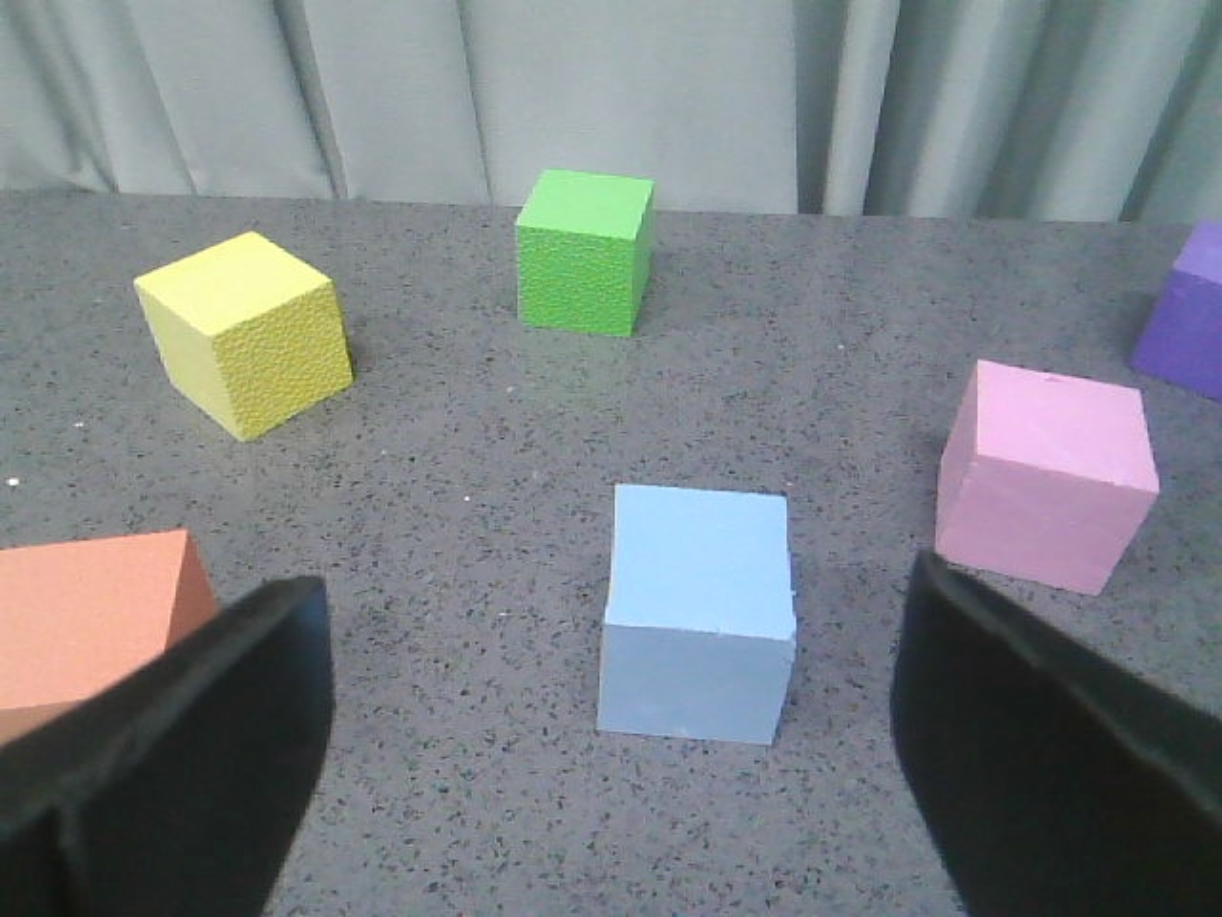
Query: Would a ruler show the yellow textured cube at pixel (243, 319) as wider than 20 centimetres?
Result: no
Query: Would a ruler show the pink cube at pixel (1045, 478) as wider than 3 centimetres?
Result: yes
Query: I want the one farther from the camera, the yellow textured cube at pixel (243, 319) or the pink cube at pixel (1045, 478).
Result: Probably the yellow textured cube.
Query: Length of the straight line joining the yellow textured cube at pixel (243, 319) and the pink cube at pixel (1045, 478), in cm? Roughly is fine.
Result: That's roughly 32 centimetres.
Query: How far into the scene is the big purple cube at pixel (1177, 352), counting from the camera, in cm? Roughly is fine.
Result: I'd say 46 centimetres.
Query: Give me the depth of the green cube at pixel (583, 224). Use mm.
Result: It's roughly 461 millimetres from the lens.
